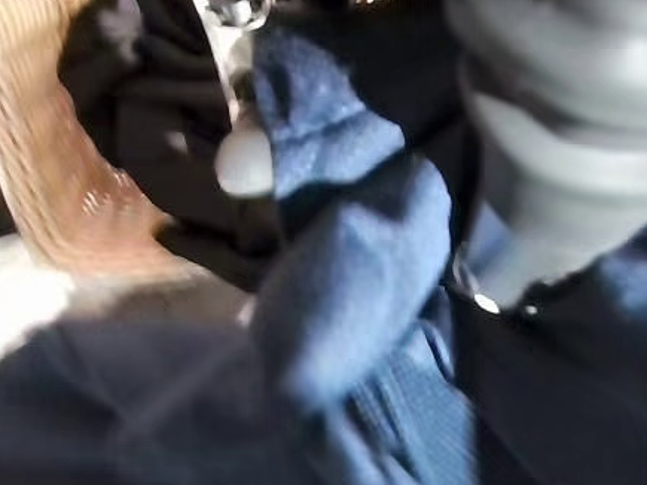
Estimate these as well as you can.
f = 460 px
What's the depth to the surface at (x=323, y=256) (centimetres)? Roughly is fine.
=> roughly 7 centimetres
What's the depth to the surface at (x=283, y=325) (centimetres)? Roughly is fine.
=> roughly 8 centimetres
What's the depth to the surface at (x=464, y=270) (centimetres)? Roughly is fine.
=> roughly 8 centimetres
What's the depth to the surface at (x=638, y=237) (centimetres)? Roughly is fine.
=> roughly 7 centimetres
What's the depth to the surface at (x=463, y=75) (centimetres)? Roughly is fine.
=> roughly 6 centimetres
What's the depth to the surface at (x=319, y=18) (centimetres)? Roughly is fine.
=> roughly 8 centimetres
